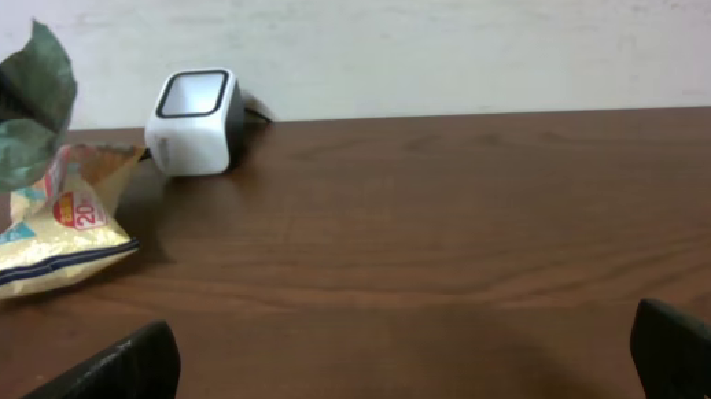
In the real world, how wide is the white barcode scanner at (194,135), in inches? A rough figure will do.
4 in

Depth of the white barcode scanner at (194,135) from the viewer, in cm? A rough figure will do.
47 cm

